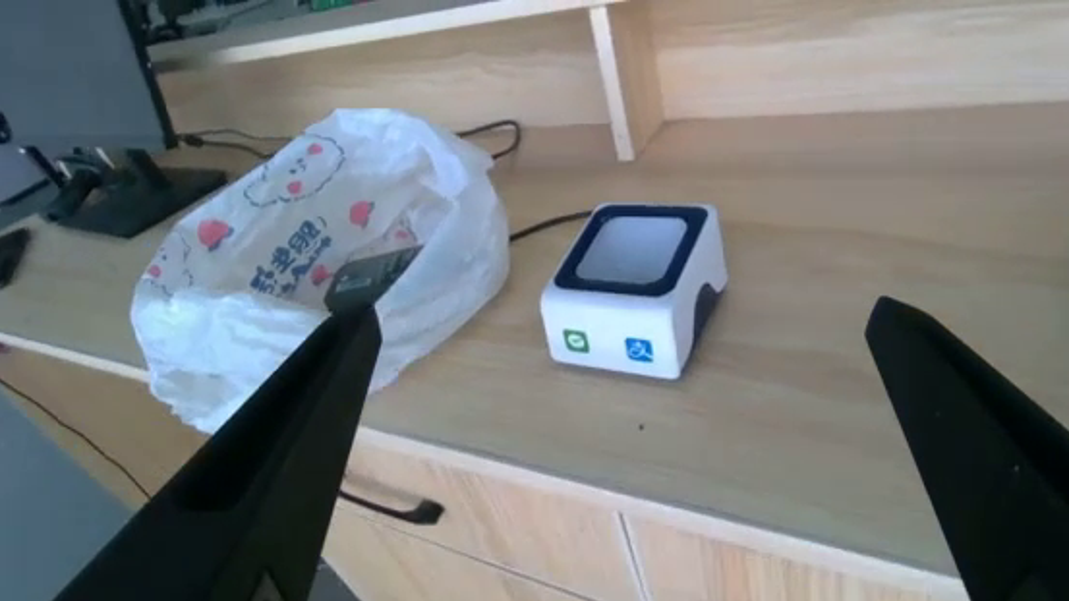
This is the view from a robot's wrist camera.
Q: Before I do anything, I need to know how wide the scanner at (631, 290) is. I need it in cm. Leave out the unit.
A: 10.9
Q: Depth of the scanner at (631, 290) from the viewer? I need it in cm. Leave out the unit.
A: 37.8
